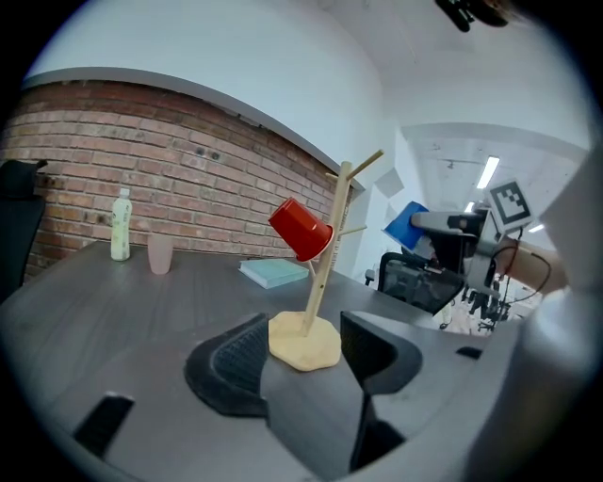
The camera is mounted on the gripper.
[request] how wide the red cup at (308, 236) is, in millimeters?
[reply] 53 mm
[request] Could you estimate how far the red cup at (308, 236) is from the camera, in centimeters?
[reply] 18.8 cm
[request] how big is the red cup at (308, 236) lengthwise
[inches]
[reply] 3.2 in
